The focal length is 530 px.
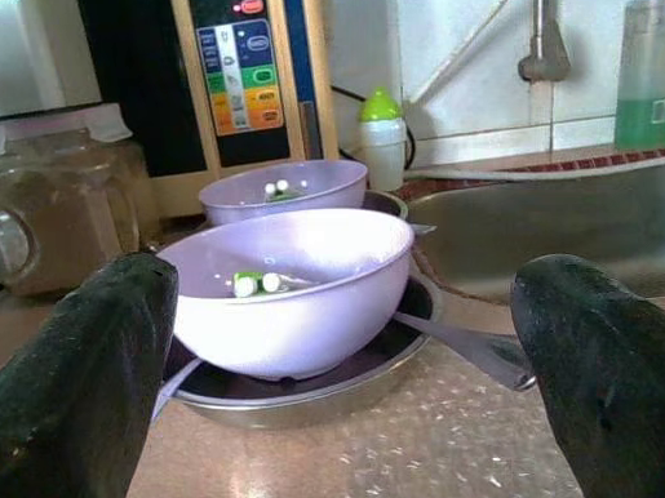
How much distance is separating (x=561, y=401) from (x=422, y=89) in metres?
0.62

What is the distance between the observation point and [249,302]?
222 mm

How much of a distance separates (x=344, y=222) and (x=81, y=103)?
245mm

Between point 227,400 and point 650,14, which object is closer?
point 227,400

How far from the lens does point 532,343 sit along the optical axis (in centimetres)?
9.4

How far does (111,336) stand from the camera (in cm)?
7.0

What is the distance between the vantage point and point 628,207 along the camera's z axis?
0.63m

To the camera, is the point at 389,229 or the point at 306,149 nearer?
the point at 389,229

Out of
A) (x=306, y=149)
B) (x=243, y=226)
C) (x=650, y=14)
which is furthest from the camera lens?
(x=650, y=14)

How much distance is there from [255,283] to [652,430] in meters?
0.27

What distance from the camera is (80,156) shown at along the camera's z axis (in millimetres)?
394

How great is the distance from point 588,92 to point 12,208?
0.67m

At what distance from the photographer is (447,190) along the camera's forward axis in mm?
626

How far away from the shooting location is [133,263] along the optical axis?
0.297ft

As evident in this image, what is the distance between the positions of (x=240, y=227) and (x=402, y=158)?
0.992ft

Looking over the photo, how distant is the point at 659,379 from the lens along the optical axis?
0.06m

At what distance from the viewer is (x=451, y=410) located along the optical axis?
0.25 m

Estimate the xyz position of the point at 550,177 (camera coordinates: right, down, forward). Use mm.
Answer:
(254, -84, 617)

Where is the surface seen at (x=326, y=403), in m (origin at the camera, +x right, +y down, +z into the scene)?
(-0.003, 0.071, 0.238)

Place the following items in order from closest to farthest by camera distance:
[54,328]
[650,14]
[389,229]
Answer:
[54,328], [389,229], [650,14]

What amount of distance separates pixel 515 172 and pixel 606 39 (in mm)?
209

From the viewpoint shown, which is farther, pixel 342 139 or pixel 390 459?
pixel 342 139

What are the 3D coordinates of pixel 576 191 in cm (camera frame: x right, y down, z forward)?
(28.6, -6.8, 62.3)
